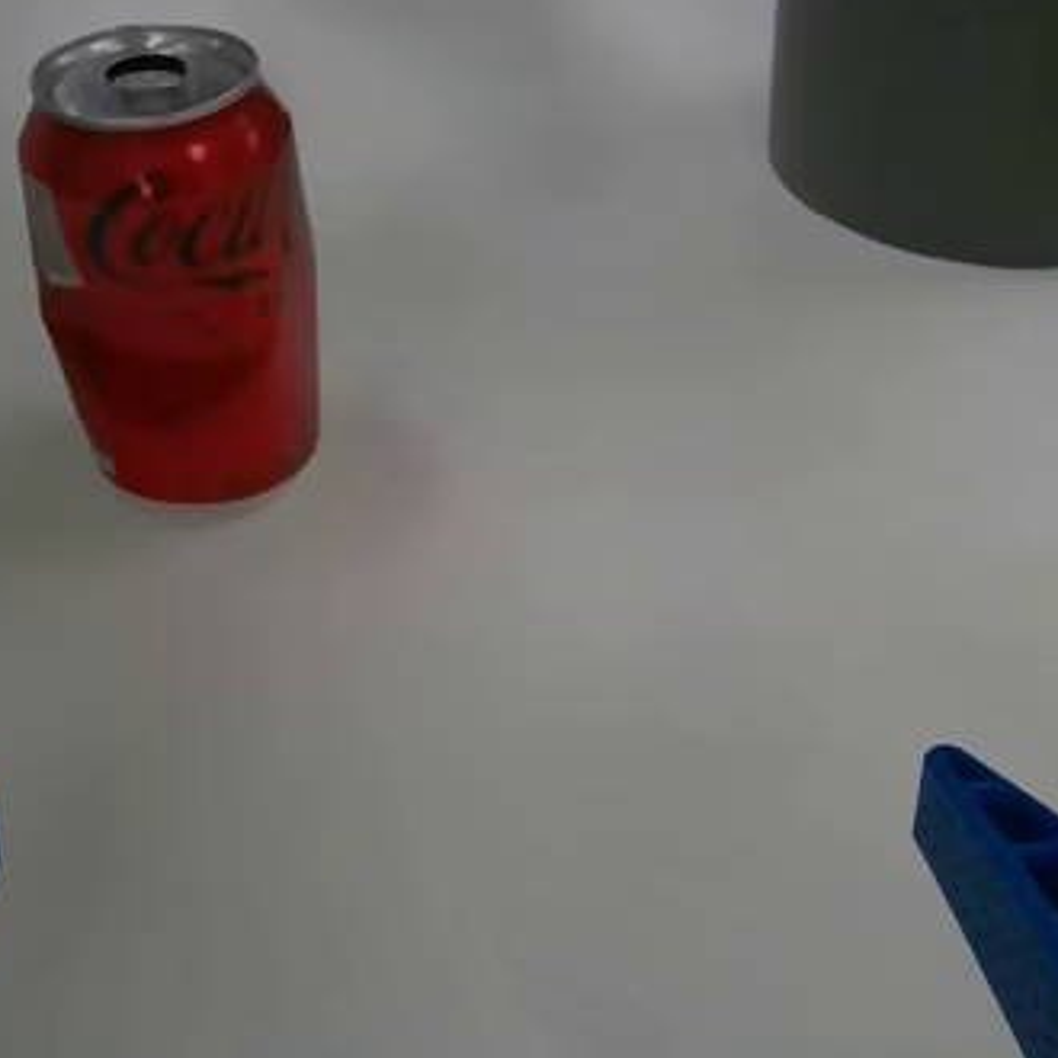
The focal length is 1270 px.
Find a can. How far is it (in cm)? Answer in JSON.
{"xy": [171, 251], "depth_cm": 29.5}
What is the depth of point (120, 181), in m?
0.283
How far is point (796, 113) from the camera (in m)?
0.490
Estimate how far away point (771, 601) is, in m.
0.335
